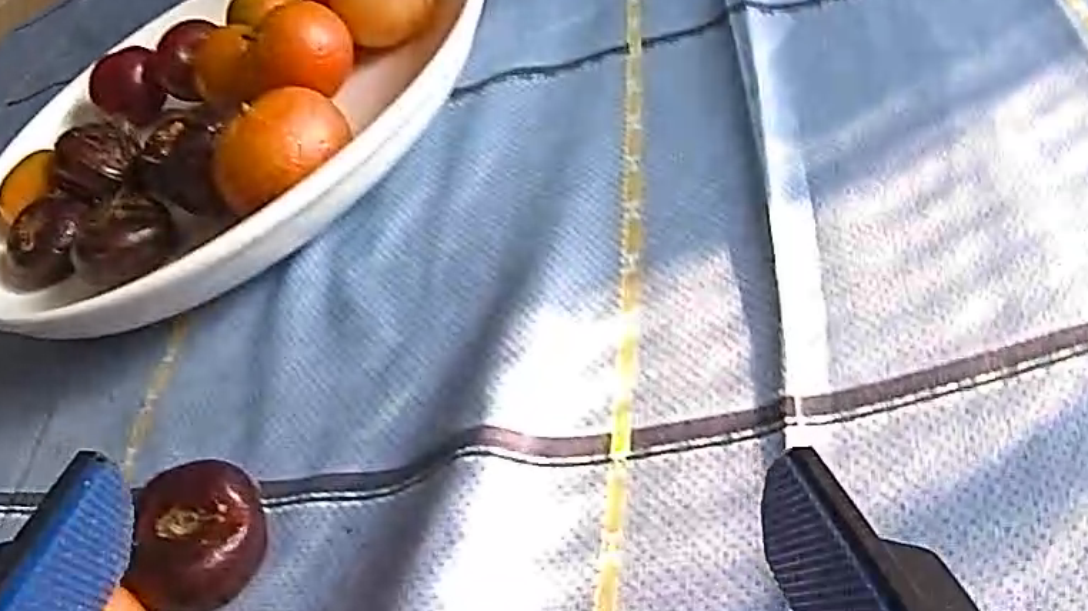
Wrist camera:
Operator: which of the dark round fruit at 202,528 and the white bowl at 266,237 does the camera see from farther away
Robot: white bowl
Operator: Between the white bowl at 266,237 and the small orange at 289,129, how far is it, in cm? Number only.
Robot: 3.6
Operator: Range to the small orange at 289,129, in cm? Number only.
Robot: 26.6
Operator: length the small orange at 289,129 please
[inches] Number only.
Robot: 1.8
